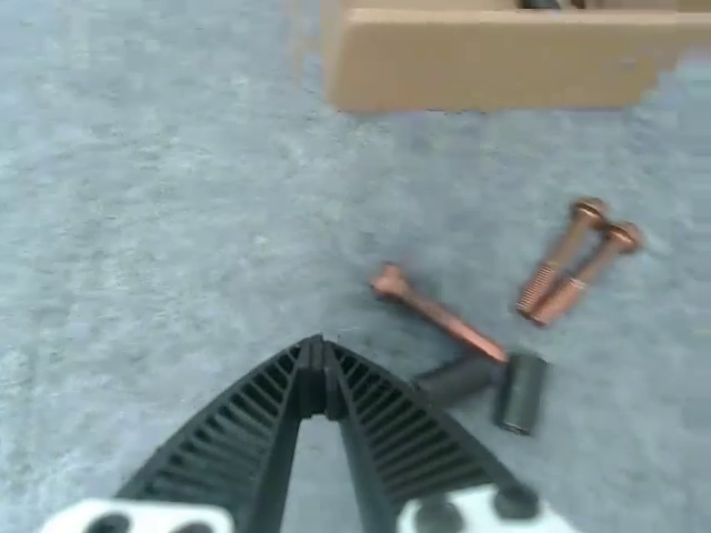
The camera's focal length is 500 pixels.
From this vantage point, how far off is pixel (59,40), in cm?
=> Approx. 26.7 centimeters.
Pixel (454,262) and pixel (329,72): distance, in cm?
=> Approx. 11.6 centimeters.
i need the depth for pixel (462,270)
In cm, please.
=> Approx. 25.7 centimeters.
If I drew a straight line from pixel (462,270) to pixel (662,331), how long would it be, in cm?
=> Approx. 11.0 centimeters.
